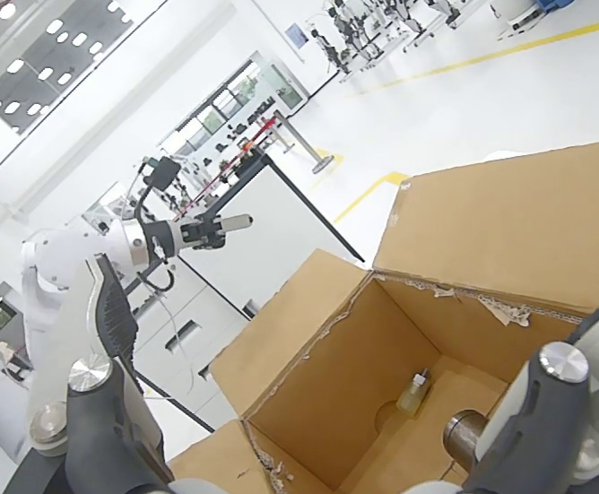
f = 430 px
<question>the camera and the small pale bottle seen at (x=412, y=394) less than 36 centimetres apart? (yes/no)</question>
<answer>no</answer>
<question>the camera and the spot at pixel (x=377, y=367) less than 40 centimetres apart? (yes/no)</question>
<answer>no</answer>
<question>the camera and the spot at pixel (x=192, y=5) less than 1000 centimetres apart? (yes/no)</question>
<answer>yes</answer>
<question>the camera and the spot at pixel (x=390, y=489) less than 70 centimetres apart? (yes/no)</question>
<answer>yes</answer>
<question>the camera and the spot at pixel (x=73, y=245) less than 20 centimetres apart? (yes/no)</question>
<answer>no</answer>
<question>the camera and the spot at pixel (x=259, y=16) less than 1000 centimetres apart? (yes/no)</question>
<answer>yes</answer>
